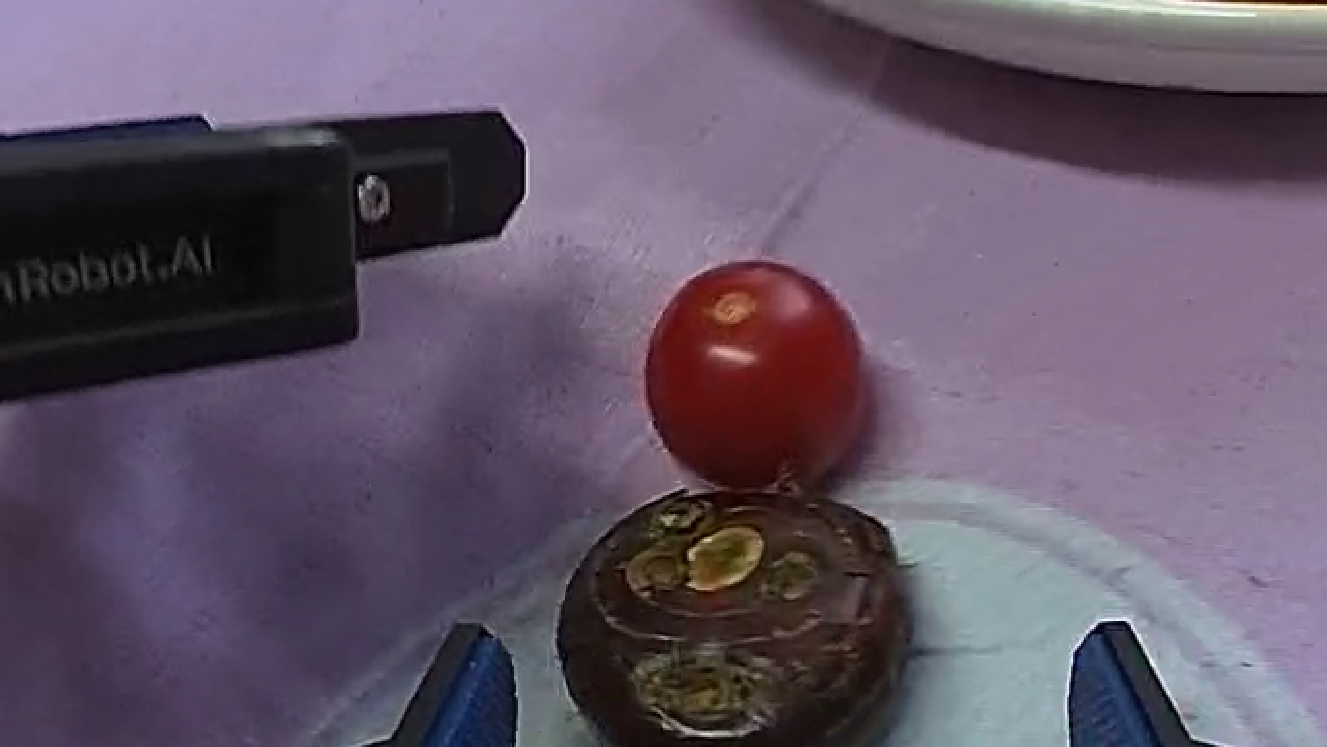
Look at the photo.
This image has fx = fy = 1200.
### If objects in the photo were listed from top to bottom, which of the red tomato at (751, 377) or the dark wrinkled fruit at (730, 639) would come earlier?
The red tomato

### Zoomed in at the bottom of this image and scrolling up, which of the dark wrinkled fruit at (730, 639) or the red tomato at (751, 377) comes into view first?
The dark wrinkled fruit

